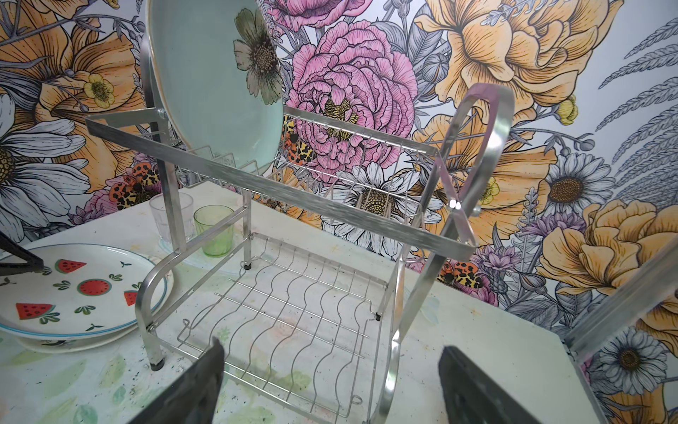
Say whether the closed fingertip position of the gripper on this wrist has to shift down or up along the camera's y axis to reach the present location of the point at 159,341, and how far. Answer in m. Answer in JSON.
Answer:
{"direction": "down", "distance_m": 0.101}

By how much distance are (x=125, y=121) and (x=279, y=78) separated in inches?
7.77

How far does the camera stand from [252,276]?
20.68 inches

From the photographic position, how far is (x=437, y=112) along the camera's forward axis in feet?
1.715

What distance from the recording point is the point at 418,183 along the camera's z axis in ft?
1.955

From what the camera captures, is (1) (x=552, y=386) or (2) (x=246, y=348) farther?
(1) (x=552, y=386)

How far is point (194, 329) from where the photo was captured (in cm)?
40.8

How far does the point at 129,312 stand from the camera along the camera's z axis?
1.266 ft

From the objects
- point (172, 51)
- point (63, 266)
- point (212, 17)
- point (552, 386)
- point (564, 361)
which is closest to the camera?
point (172, 51)

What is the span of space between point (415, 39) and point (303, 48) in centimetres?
26.3

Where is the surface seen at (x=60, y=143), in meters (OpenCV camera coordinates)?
(-0.595, -0.169, 0.521)

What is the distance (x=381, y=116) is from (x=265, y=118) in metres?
0.336

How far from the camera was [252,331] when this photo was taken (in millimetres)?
425

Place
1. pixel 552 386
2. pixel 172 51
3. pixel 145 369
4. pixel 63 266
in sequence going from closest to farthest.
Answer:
pixel 172 51
pixel 145 369
pixel 63 266
pixel 552 386

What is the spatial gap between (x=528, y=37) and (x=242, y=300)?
69.9cm

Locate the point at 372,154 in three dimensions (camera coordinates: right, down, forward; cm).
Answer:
(10.3, -16.7, 61.3)

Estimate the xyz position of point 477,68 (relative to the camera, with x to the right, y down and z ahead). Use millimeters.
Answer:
(288, -289, 469)

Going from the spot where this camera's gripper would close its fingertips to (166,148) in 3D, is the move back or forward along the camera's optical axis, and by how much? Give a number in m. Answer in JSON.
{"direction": "forward", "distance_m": 0.075}

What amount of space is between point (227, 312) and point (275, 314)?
8.8 cm

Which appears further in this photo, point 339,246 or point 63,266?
point 339,246

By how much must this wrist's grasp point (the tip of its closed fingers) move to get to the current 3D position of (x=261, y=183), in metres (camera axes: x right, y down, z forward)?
(-0.047, -0.077, 0.067)

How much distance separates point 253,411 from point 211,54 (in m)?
0.414

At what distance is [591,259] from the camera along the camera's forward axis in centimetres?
51.6

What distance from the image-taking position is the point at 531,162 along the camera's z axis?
49.1 centimetres

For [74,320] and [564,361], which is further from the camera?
[564,361]

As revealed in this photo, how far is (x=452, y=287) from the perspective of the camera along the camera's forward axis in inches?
26.38

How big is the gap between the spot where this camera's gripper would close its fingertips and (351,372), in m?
0.360
